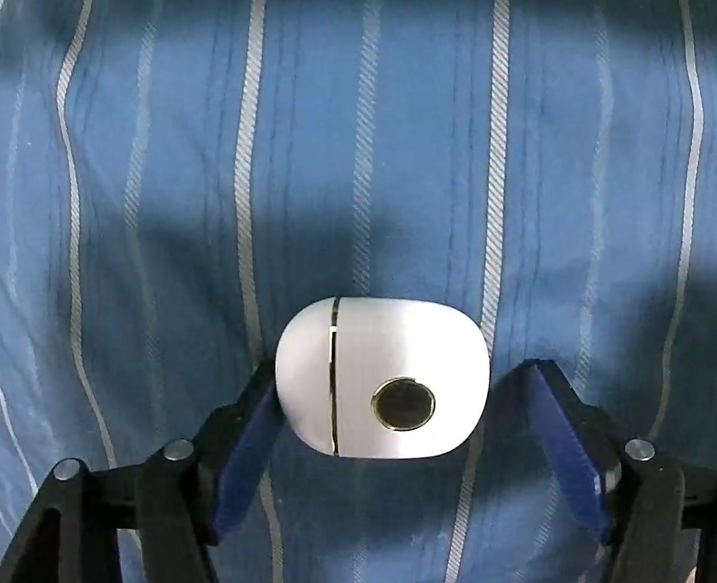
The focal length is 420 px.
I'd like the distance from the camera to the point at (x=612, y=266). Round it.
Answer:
approximately 8 cm
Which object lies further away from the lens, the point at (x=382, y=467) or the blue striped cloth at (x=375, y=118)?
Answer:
the point at (x=382, y=467)
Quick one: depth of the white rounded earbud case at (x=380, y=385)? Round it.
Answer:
approximately 9 cm
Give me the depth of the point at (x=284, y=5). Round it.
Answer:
approximately 8 cm
